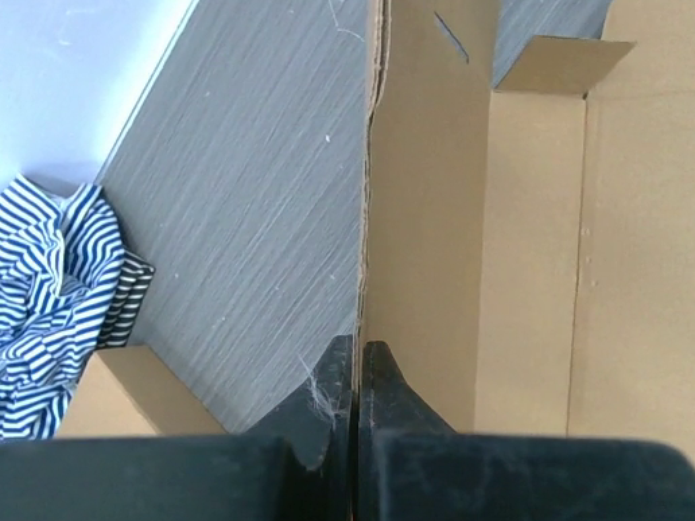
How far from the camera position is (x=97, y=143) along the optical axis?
0.569 m

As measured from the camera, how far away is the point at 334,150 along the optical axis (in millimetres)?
429

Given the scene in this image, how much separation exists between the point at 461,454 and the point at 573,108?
1.098 ft

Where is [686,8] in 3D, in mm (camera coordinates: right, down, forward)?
(192, -143, 299)

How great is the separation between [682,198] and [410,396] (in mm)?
269

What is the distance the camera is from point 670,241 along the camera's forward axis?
0.293 meters

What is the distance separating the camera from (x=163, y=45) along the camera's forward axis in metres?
0.536

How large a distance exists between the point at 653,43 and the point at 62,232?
1.671ft

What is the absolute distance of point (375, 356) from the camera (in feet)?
0.413

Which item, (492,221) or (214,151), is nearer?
(492,221)

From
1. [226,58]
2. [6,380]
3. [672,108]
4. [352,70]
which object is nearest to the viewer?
[672,108]

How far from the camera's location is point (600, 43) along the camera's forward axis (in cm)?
28.5

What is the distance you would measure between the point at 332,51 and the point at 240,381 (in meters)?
0.290

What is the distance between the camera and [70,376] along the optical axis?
506 mm

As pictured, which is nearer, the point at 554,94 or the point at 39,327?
the point at 554,94

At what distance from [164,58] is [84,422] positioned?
35.6 cm

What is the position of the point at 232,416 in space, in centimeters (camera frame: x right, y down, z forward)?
(-10.3, 14.0, 46.8)

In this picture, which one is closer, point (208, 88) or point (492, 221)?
point (492, 221)

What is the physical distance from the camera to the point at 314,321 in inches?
16.94

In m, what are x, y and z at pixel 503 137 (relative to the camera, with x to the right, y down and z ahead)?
(0.099, -0.078, 0.338)

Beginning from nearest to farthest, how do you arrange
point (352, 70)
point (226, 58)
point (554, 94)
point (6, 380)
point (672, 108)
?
point (672, 108) → point (554, 94) → point (352, 70) → point (226, 58) → point (6, 380)

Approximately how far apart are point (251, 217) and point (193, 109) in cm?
12.9

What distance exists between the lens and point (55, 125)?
52.9 cm
